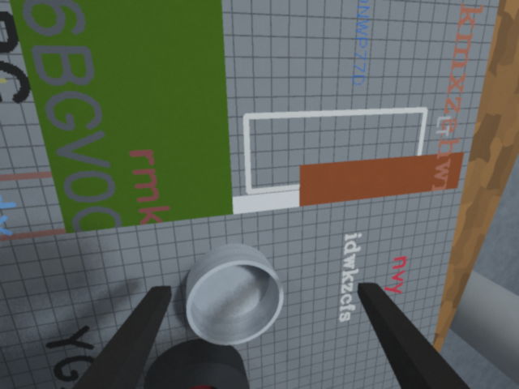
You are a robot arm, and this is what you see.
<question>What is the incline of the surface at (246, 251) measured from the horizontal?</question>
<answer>88 deg.</answer>
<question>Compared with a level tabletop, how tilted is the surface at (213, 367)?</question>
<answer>1 deg.</answer>
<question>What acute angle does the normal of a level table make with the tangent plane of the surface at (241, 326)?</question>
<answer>1 deg.</answer>
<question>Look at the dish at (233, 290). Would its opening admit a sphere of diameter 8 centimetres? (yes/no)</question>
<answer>No.</answer>
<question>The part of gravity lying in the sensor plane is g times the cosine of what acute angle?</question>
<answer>68 deg.</answer>
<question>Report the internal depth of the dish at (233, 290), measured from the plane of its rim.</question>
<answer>2 centimetres.</answer>
